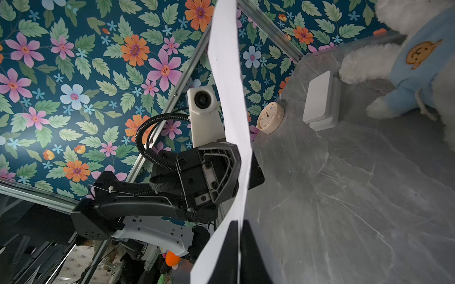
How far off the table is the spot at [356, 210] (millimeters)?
0 millimetres

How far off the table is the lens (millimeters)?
341 millimetres

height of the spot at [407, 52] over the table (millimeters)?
87 millimetres

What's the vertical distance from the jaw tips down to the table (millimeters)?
283 millimetres

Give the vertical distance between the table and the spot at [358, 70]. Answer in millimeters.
60 millimetres

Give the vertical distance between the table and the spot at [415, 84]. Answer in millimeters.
68 millimetres

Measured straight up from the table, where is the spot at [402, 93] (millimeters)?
52 millimetres

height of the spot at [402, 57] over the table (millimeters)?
85 millimetres

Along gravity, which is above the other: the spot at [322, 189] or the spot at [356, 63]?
The spot at [356, 63]

